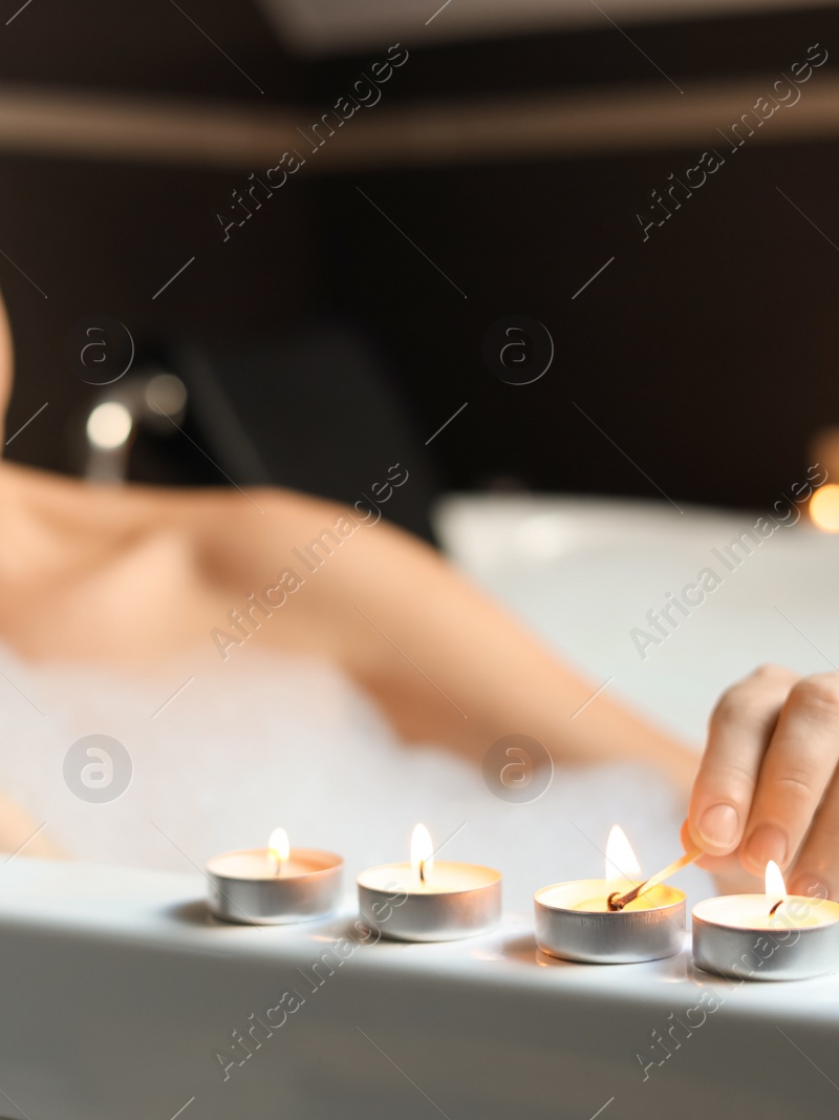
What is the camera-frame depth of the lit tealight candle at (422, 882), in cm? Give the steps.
Edges: (357, 883), (502, 883)
Actual span across the line of sight ≈ 3.7 cm
Apparent span = 502 - 357 = 145 px
Focal length ≈ 3890 px
Distance from the camera = focal length · actual span / apparent span = 3890 · 3.7 / 145 = 99.3 cm
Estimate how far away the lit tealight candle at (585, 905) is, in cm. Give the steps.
Edges: (533, 895), (685, 895)
Actual span across the line of sight ≈ 3.8 cm
Apparent span = 685 - 533 = 152 px
Distance from the camera = focal length · actual span / apparent span = 3890 · 3.8 / 152 = 97.2 cm
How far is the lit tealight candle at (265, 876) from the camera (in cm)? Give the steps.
Edges: (206, 873), (342, 873)
Actual span across the line of sight ≈ 3.6 cm
Apparent span = 342 - 206 = 136 px
Distance from the camera = focal length · actual span / apparent span = 3890 · 3.6 / 136 = 103.0 cm
